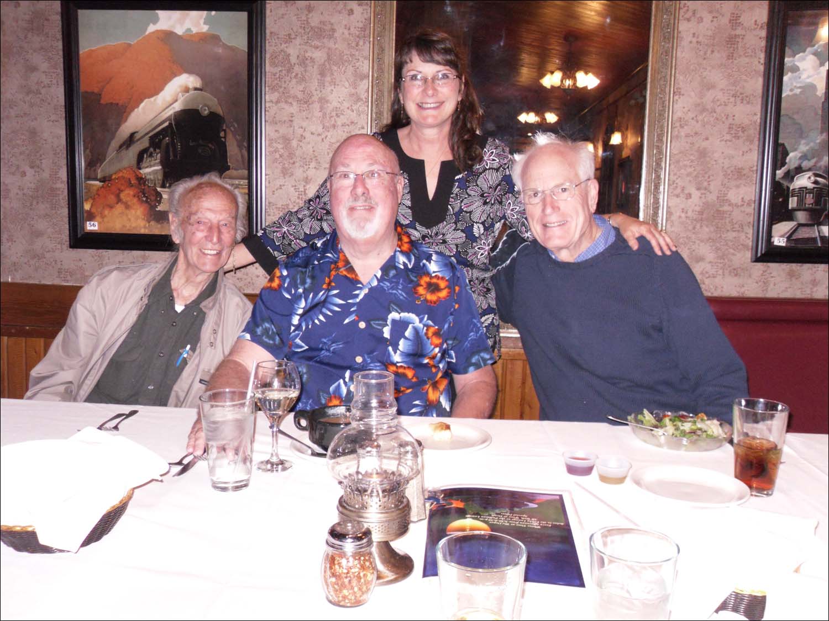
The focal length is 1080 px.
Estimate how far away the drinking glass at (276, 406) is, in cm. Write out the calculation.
Endpoints: (276, 360), (276, 472)
Physical size ≈ 19.1 cm
Size in the image = 472 - 360 = 112 px
Distance from the camera = focal length * physical size / size in the image = 1080 * 19.1 / 112 = 184.2 cm
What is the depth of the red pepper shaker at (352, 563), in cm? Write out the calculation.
Endpoints: (348, 519), (348, 607)
Physical size ≈ 11.1 cm
Size in the image = 607 - 519 = 88 px
Distance from the camera = focal length * physical size / size in the image = 1080 * 11.1 / 88 = 136.2 cm
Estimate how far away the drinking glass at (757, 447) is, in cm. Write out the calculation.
Endpoints: (766, 399), (752, 495)
Physical size ≈ 16.1 cm
Size in the image = sqrt((766 - 752)^2 + (495 - 399)^2) = 97 px
Distance from the camera = focal length * physical size / size in the image = 1080 * 16.1 / 97 = 179.3 cm
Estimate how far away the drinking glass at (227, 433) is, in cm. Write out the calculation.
Endpoints: (227, 388), (227, 491)
Physical size ≈ 16.6 cm
Size in the image = 491 - 388 = 103 px
Distance from the camera = focal length * physical size / size in the image = 1080 * 16.6 / 103 = 174.1 cm
